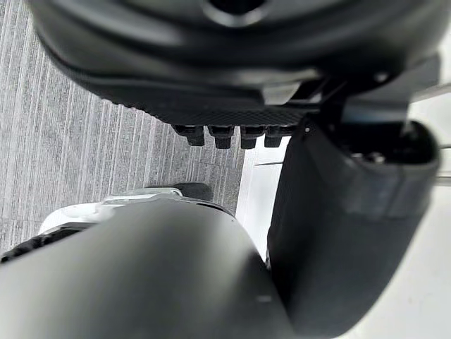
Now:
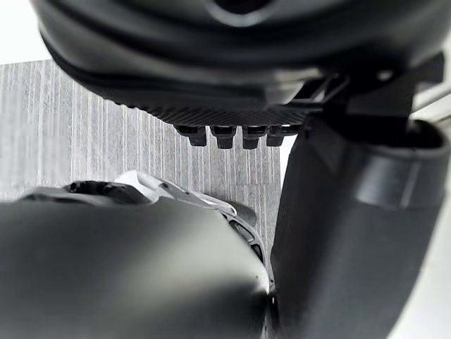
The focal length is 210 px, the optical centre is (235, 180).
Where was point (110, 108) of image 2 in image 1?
hidden
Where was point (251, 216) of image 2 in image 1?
[209, 195]
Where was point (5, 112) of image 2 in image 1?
out of view
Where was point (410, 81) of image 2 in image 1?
on the gripper
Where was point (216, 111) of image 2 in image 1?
on the gripper
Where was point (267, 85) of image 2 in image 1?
on the gripper
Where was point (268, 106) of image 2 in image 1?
on the gripper
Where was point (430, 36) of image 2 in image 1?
on the gripper
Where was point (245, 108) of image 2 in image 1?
on the gripper
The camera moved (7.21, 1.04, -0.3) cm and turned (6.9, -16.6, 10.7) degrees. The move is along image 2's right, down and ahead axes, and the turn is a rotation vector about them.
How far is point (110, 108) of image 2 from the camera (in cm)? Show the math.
In image 1: hidden, so can't triangulate
Depth: about 66.3 cm
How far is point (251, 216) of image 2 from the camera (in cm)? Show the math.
In image 1: (209, 195)
Lens distortion: small
Corrected for the turn = (209, 195) rotated by (-6.9, 16.6, -10.7) degrees = (276, 220)
Parallax in x = 276 - 251 = 25 px
Pixels from centre = 276 - 235 = 41 px
Depth = (focal length * move right - pixels from centre * move ahead) / parallax = (210 * 7.21 - 41 * (-0.3)) / 25 = (1514.1 - (-12.3)) / 25 = 1526.4 / 25 = 61.1 cm
